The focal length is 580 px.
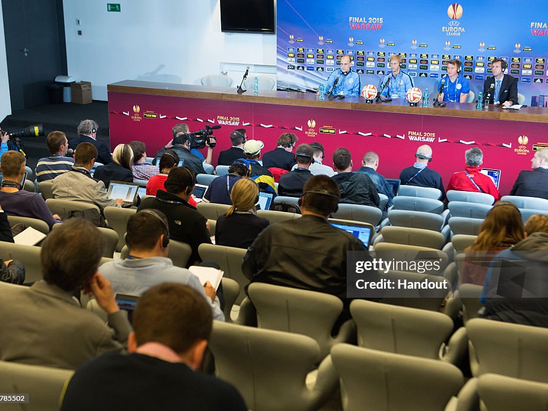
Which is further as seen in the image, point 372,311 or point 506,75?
point 506,75

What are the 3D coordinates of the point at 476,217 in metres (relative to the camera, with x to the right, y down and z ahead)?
(1.77, 0.11, 5.04)

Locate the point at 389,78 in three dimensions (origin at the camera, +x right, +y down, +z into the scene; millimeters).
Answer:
(1753, -1931, 8824)

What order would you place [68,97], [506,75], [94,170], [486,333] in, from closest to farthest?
[486,333] < [94,170] < [506,75] < [68,97]

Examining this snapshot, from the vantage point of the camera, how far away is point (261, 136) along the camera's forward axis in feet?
28.4

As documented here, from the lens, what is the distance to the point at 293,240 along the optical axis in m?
3.00

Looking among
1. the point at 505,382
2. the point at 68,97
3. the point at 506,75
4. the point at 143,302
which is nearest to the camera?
the point at 143,302

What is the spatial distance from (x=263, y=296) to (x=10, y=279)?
4.23ft

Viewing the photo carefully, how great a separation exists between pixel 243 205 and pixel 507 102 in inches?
208

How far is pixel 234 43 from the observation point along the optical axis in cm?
1152

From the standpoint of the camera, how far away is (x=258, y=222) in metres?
3.83

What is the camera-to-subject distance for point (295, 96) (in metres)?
8.59

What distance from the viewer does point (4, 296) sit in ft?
6.77

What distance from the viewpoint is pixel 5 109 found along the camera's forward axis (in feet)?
36.1

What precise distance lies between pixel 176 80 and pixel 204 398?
11.3 m

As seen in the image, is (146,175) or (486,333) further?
(146,175)

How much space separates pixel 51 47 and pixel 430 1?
782 centimetres

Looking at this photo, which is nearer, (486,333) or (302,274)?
(486,333)

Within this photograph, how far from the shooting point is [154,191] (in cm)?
499

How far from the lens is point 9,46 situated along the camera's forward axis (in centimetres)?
1114

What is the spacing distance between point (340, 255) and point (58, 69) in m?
11.5

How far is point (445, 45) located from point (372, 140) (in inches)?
124

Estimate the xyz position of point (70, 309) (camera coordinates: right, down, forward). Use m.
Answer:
(-0.71, 0.36, 2.04)
